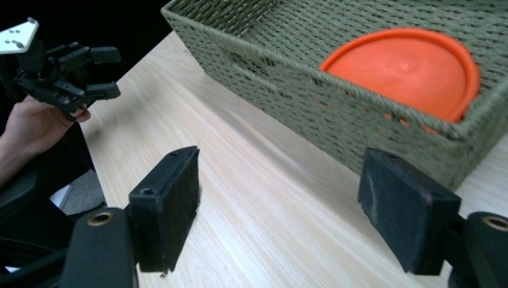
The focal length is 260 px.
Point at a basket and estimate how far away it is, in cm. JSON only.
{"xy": [310, 102], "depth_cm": 20.8}
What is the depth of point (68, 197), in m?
1.66
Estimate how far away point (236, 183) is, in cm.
30.3
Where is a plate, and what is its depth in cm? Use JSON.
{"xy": [407, 69], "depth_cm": 26.0}
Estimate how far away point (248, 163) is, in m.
0.31
